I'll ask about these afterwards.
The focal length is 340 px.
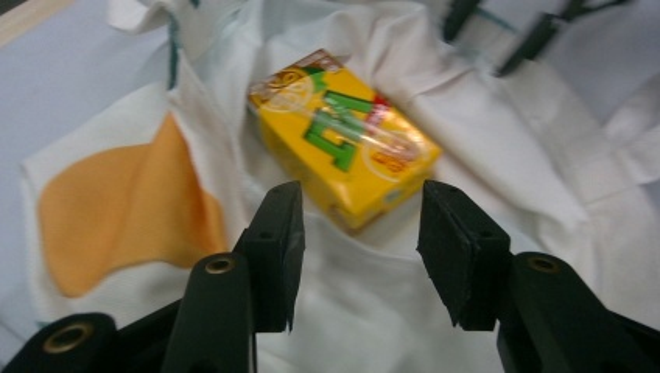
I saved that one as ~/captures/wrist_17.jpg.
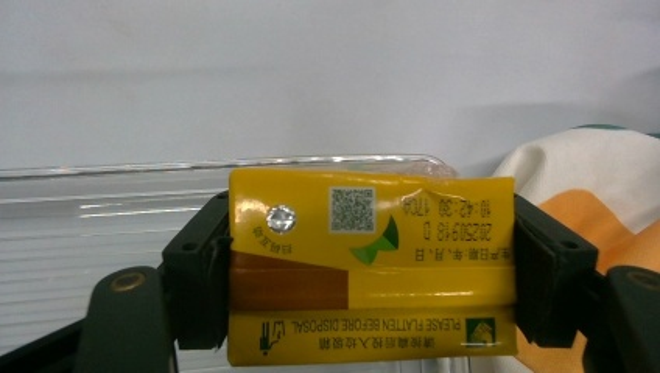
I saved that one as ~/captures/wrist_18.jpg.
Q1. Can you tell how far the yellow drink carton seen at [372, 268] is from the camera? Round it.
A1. 7 centimetres from the camera.

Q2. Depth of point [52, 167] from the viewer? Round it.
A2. The depth is 17 centimetres.

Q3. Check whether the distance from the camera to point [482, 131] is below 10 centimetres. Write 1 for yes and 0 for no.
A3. 0

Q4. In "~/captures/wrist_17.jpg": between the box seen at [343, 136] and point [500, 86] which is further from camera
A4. Point [500, 86].

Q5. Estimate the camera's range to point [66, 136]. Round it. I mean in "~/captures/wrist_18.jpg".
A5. Its depth is about 17 centimetres.

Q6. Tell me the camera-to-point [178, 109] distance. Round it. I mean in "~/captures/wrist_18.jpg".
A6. It's roughly 18 centimetres from the lens.

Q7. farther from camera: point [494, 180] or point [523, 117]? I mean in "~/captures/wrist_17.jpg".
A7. Point [523, 117], I'd say.

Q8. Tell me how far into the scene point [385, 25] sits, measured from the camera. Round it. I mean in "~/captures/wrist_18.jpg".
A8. 19 centimetres.

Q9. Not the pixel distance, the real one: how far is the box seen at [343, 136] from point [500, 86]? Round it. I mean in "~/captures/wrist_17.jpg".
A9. I get 14 centimetres.

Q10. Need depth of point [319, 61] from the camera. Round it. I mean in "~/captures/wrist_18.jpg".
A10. The depth is 19 centimetres.

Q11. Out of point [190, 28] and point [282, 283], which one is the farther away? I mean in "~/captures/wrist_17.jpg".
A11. Point [190, 28] is further away.

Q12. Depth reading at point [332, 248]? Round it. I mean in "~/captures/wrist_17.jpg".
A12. Maybe 18 centimetres.

